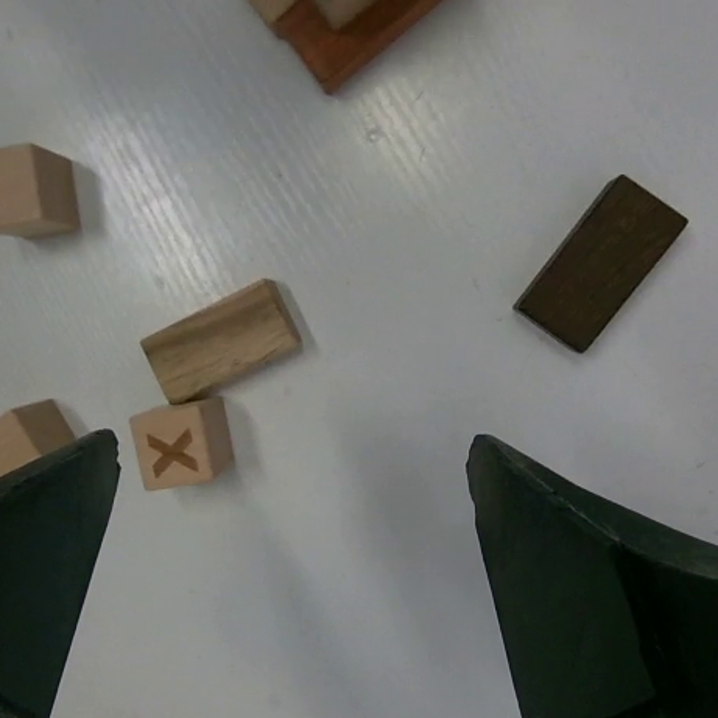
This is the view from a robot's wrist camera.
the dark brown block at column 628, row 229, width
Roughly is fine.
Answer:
I'd put it at 3 centimetres.
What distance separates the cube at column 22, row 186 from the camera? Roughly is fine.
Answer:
Looks like 23 centimetres.
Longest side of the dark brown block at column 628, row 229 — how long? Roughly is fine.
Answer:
Best guess, 6 centimetres.
